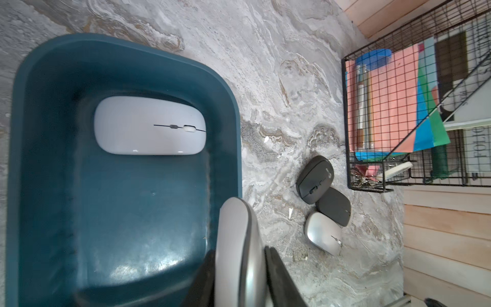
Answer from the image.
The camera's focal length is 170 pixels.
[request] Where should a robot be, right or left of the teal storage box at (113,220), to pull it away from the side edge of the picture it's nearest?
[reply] right
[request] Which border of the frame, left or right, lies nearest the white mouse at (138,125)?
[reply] left
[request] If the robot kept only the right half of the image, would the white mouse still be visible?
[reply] no
